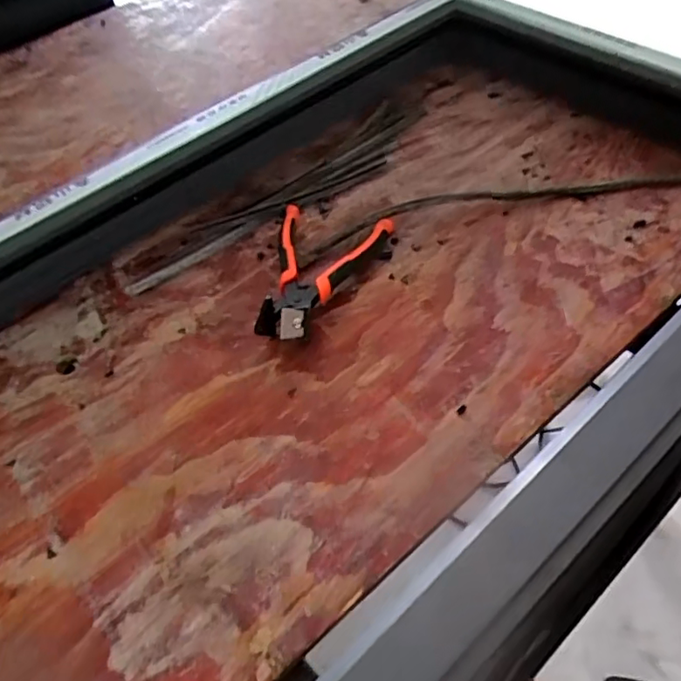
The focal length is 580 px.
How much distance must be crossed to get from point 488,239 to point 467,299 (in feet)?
0.265

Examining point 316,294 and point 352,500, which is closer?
point 352,500

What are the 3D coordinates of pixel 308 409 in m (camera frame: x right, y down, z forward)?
(-0.024, 0.053, 0.446)

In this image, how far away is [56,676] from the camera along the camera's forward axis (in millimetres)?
351

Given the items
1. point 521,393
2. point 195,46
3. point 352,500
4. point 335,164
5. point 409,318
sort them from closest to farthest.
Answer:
point 352,500
point 521,393
point 409,318
point 335,164
point 195,46

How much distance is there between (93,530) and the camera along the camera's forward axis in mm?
402

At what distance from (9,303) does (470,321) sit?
0.411 m

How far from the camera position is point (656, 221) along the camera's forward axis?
54.1 cm

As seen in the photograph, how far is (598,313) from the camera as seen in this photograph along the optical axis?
0.480 metres

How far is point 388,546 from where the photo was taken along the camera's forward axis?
1.242 feet

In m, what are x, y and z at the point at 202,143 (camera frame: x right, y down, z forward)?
(-0.133, -0.189, 0.558)

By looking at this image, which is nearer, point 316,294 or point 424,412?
point 424,412

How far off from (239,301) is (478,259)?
0.719 feet

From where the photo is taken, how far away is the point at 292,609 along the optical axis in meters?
0.361

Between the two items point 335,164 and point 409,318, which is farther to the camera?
point 335,164

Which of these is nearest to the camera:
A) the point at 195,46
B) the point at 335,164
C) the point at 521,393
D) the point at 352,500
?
the point at 352,500

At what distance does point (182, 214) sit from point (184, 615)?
0.380m

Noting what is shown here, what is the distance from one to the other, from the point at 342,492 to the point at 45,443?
23.5cm

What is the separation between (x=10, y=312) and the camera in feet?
1.750

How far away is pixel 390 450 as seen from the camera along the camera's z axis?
1.367ft

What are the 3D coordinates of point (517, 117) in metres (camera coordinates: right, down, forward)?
(0.203, -0.257, 0.671)

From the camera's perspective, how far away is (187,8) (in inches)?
34.12

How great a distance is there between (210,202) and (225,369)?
0.718ft
